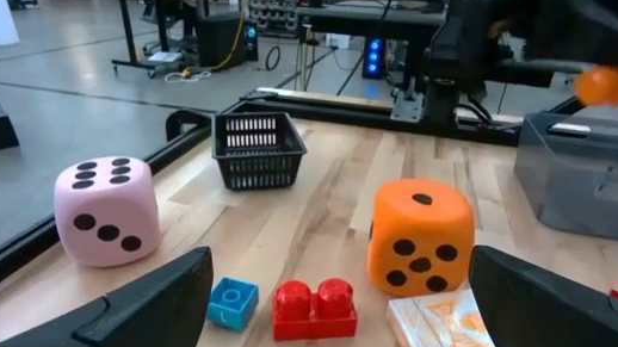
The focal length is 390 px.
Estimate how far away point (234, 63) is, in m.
4.802
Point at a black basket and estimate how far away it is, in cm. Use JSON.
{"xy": [257, 156], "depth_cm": 45.9}
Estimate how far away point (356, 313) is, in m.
0.320
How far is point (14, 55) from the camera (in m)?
4.765
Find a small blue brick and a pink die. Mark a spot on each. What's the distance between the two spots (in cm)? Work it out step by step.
Small blue brick: at (233, 302), depth ≈ 29.8 cm
Pink die: at (106, 208), depth ≈ 32.6 cm
Difference across the image ≈ 13.4 cm
Depth difference = 32.6 − 29.8 = 2.8 cm
Total distance = √(difference across the image² + depth difference²) = √(13.4² + 2.8²) = 13.7 cm
